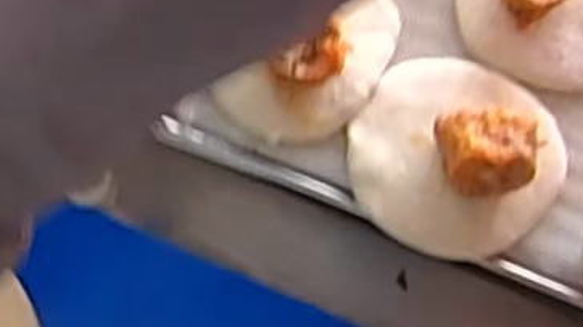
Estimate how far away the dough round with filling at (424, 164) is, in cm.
43.5
